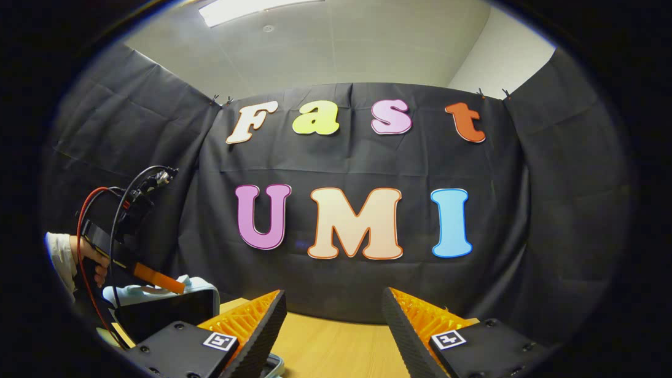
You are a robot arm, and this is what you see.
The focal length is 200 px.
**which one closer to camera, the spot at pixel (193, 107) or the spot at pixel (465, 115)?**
The spot at pixel (465, 115).

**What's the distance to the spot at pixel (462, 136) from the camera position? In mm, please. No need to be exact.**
787 mm.

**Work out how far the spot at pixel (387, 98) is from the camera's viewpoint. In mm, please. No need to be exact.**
952 mm.

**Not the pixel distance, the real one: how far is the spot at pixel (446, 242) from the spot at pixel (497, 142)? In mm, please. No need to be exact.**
655 mm.

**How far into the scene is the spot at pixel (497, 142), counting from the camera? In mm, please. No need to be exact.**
721 mm.

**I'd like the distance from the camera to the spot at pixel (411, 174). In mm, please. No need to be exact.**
791 mm.

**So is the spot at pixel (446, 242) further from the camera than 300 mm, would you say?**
Yes.

